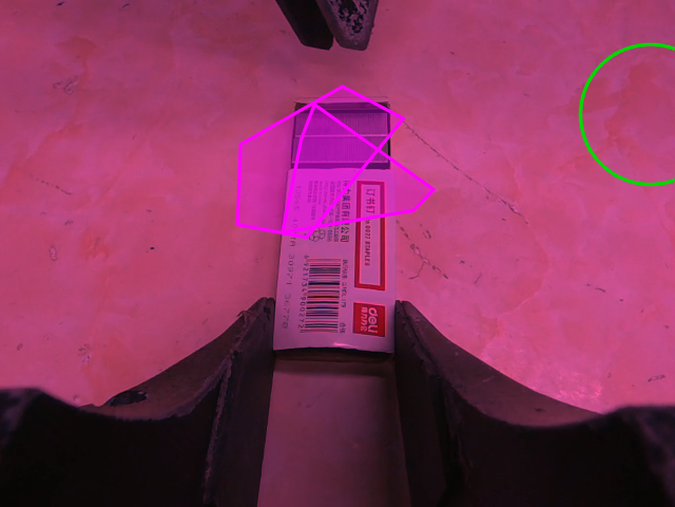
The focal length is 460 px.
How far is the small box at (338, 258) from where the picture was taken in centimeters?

The camera is 13.9 cm from the small box at (338, 258).

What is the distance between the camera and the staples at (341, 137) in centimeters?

I'd say 15.9 cm.

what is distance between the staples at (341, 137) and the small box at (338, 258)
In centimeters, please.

roughly 4.7 cm

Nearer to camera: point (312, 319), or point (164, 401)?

The nearer one is point (164, 401).

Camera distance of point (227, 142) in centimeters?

17.1 cm, roughly.

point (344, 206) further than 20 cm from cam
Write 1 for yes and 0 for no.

0

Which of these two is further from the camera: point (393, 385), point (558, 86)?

Probably point (558, 86).

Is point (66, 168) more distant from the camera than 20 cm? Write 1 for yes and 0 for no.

0

